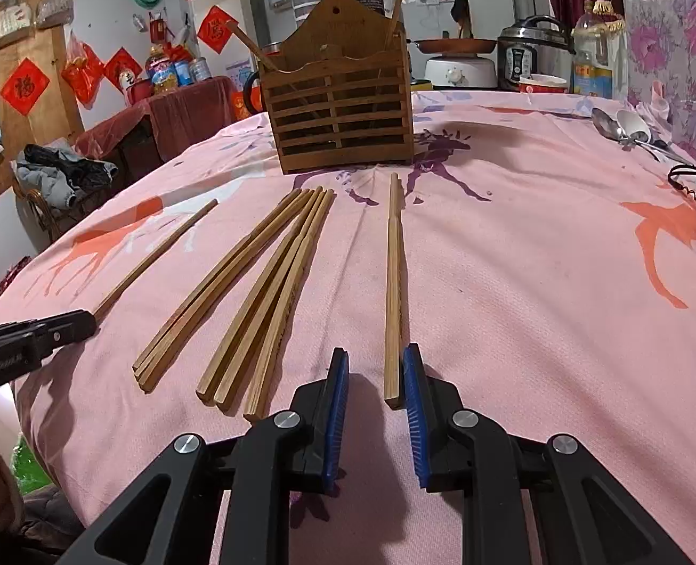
Of the spot at (x=374, y=368) and the slatted wooden utensil holder @ (x=339, y=115), which has the smaller depth?
=> the spot at (x=374, y=368)
How far from the camera would you say the spot at (x=342, y=55) is in centimeters?
=> 27.1 cm
Please report the distance between the lens and the spot at (x=645, y=291). Measure in centimeters.
=> 11.9 cm
